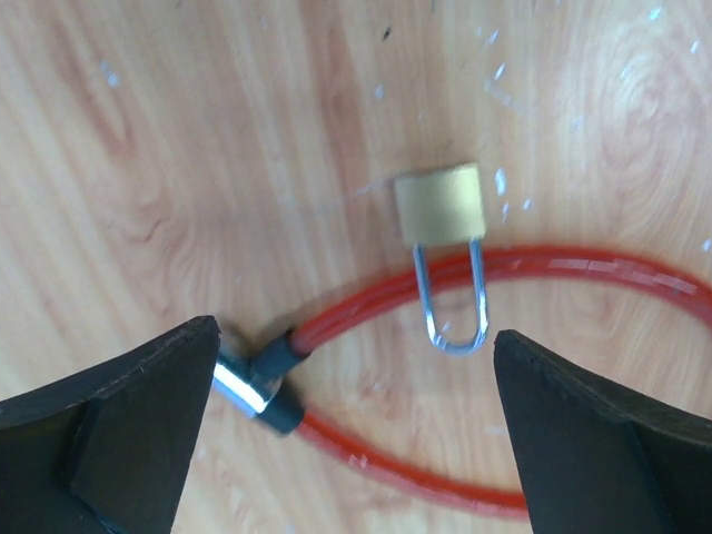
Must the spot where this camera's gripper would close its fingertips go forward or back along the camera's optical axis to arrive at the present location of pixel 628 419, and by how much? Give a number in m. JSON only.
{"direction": "back", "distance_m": 0.073}

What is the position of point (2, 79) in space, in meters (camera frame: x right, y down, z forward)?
(-0.140, -0.074, 0.189)

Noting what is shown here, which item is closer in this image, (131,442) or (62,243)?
(131,442)

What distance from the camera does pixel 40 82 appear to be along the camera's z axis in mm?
187

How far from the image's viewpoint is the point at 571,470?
9.3cm

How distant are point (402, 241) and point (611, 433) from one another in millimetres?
125

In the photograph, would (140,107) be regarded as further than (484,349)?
No

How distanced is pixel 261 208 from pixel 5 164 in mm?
118

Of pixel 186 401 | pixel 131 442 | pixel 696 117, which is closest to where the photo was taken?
pixel 131 442

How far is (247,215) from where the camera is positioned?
20.1 centimetres

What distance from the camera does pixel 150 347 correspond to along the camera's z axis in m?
0.114

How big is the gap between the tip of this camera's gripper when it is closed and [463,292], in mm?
70

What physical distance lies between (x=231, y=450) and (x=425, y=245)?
19.1 centimetres

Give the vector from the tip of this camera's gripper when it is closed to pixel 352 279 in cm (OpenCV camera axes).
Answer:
(-0.1, -1.4, 6.0)

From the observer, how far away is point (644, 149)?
16.0cm

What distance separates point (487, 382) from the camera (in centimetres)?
22.5

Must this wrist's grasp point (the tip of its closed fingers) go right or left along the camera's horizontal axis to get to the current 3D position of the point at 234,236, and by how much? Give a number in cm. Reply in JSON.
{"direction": "left", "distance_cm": 5.2}

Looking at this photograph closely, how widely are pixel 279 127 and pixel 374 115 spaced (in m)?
0.036

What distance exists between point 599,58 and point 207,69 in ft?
0.432

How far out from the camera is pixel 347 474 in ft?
0.924

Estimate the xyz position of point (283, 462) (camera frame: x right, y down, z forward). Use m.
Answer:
(-0.044, 0.117, 0.286)

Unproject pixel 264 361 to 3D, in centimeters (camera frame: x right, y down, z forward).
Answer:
(-4.2, 4.3, 21.9)

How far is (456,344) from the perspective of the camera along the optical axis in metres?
0.215

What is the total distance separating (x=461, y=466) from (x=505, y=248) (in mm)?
137

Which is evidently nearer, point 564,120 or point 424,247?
point 564,120

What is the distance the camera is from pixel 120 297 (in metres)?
0.239

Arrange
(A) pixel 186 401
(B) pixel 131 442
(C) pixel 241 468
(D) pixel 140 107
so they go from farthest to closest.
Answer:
(C) pixel 241 468 > (D) pixel 140 107 > (A) pixel 186 401 > (B) pixel 131 442
